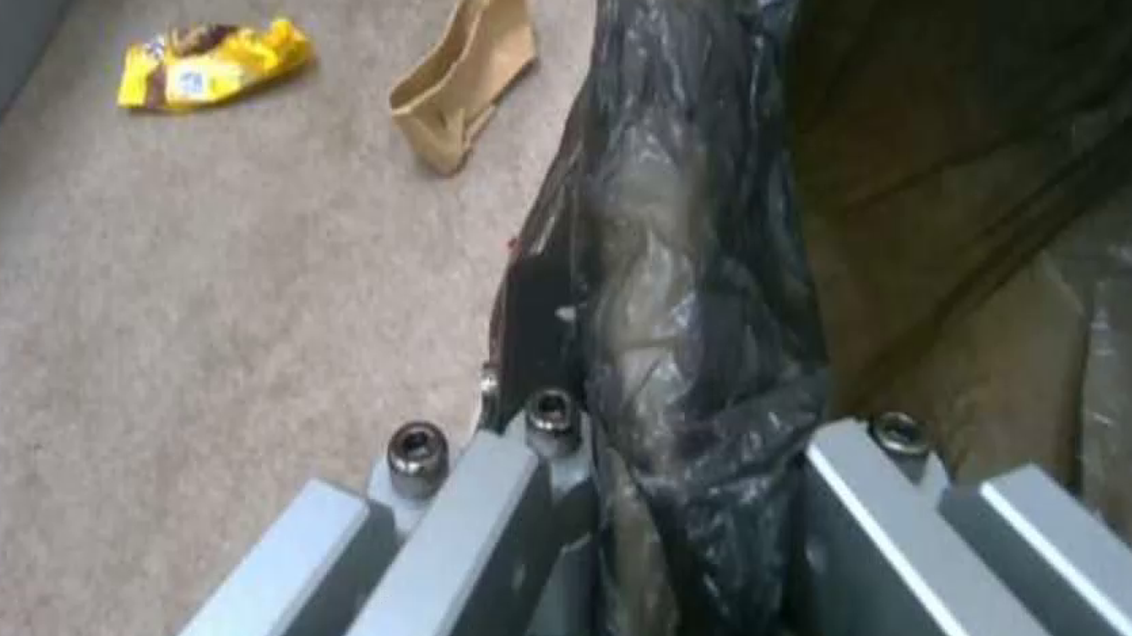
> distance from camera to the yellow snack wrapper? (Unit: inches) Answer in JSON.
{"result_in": 25.9}
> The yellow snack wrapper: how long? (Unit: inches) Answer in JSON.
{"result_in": 7.5}
